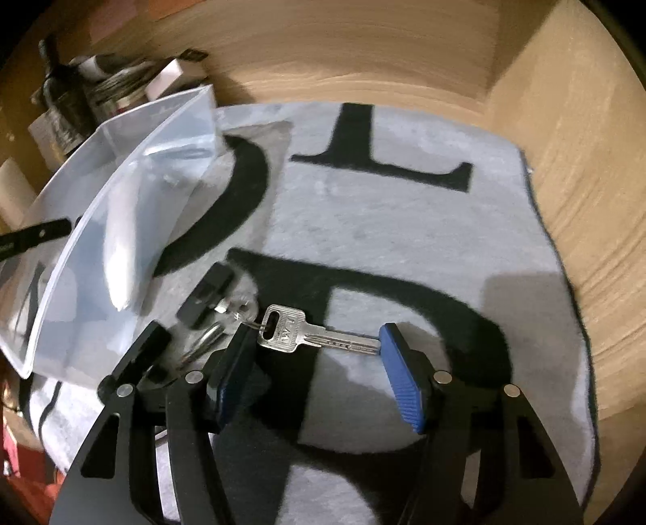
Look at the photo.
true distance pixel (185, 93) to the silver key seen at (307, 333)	24.1 centimetres.
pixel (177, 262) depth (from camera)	15.4 centimetres.
